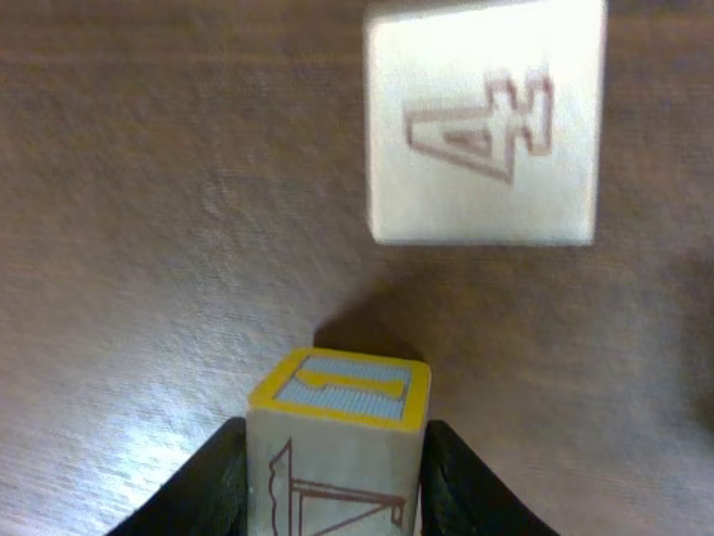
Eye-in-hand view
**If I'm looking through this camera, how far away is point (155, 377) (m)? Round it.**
0.12

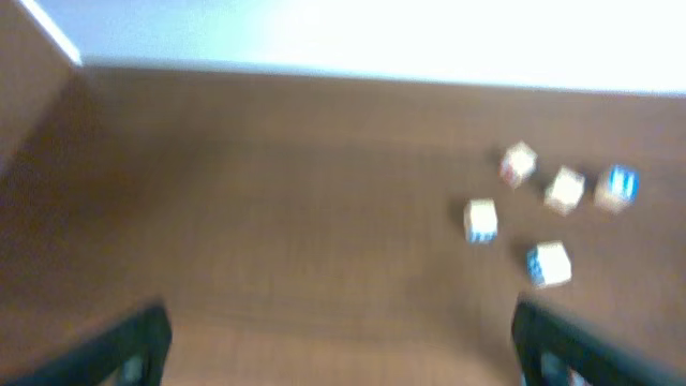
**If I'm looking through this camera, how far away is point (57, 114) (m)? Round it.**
0.56

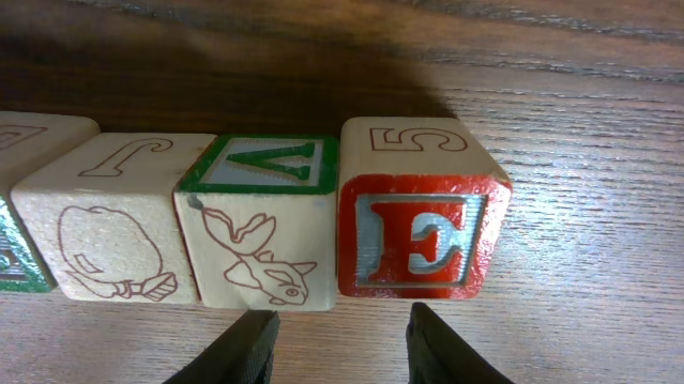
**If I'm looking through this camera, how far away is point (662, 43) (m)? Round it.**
0.08

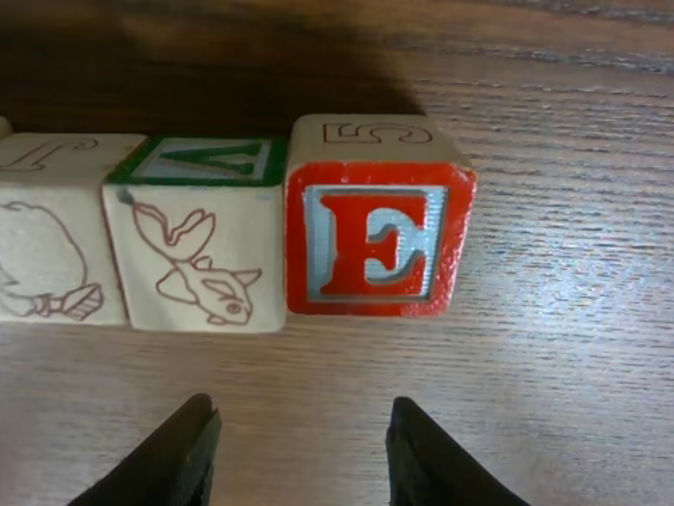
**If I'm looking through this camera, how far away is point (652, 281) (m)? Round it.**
0.12

